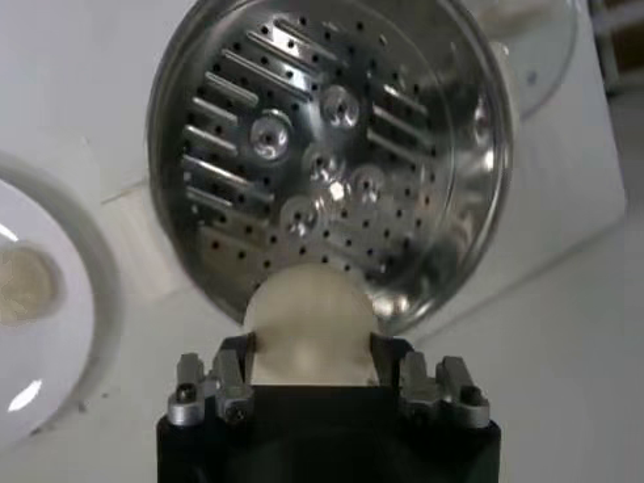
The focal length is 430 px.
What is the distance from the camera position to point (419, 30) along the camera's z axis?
14.42 inches

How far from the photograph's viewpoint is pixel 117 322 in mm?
479

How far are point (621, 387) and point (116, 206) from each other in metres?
0.575

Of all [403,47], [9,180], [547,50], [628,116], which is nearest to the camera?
[403,47]

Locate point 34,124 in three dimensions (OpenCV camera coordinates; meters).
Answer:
(-0.298, -0.122, 0.424)

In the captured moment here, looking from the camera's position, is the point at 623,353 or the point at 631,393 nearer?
the point at 631,393

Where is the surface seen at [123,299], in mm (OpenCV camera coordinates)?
(-228, 67, 477)

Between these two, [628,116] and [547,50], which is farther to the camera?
[628,116]

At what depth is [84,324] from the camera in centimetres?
45.3

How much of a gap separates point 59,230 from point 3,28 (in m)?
0.207

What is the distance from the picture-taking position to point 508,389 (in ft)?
1.683

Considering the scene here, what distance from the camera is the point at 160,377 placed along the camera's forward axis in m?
0.504

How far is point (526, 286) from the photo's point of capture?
676mm

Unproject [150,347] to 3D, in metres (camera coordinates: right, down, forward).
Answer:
(-0.204, 0.125, 0.495)

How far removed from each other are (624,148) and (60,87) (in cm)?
123.4

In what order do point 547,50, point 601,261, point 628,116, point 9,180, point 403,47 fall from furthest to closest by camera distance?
point 628,116, point 601,261, point 547,50, point 9,180, point 403,47

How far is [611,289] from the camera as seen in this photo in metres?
0.629

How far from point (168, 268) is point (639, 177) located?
967mm

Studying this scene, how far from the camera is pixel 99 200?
1.490ft

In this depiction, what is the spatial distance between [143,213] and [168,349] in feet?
0.542

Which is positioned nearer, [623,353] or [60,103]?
[60,103]

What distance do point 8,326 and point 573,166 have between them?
2.559ft

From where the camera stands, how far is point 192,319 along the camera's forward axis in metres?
0.507
